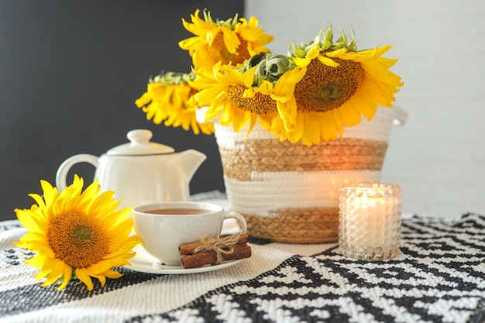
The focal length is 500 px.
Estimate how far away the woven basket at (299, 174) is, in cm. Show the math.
Edge pixels: (215, 125), (404, 124)
True span ≈ 31.7 cm
Apparent span = √((404 − 215)² + (125 − 124)²) = 189 px
Depth = focal length × true span / apparent span = 500 × 31.7 / 189 = 83.9 cm
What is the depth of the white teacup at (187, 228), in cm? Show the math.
Edge pixels: (135, 233), (246, 225)
True span ≈ 14.4 cm
Apparent span = √((246 − 135)² + (233 − 225)²) = 111 px
Depth = focal length × true span / apparent span = 500 × 14.4 / 111 = 64.9 cm
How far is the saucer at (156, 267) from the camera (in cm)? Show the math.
Edge pixels: (133, 248), (239, 263)
True span ≈ 13.6 cm
Apparent span = √((239 − 133)² + (263 − 248)²) = 107 px
Depth = focal length × true span / apparent span = 500 × 13.6 / 107 = 63.6 cm
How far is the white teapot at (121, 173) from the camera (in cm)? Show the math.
Edge pixels: (61, 164), (188, 200)
True span ≈ 22.0 cm
Apparent span = √((188 − 61)² + (200 − 164)²) = 132 px
Depth = focal length × true span / apparent span = 500 × 22.0 / 132 = 83.3 cm
